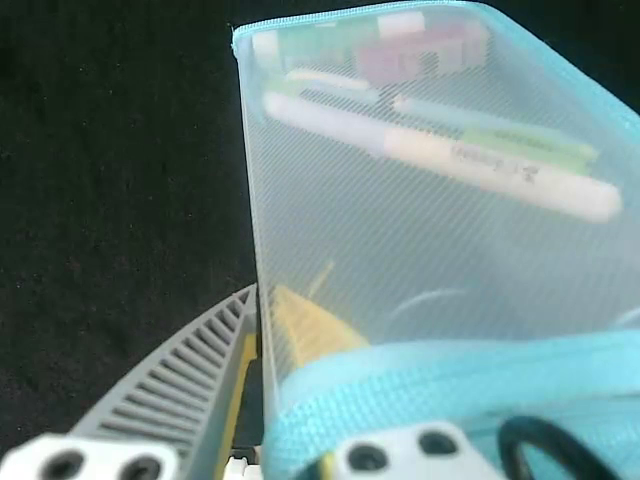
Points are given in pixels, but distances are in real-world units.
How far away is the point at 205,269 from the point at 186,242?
0.059 ft

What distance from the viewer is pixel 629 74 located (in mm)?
220

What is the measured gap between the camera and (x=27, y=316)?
0.25 m

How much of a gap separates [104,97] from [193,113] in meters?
0.04

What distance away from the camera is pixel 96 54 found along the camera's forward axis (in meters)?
0.22

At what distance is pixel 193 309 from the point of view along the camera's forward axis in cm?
25.2

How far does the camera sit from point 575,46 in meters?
0.22

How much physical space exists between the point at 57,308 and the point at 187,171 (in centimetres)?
10.8

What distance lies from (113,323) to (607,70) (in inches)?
11.29

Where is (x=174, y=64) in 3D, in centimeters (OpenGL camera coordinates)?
(-6.4, 8.0, -21.7)

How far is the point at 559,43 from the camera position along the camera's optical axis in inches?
8.50

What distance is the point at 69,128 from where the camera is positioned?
8.86 inches

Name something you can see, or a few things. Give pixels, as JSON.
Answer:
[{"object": "white marker", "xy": [471, 166]}]

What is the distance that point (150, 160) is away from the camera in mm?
230

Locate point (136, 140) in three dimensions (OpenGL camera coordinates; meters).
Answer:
(-0.086, 0.046, -0.227)
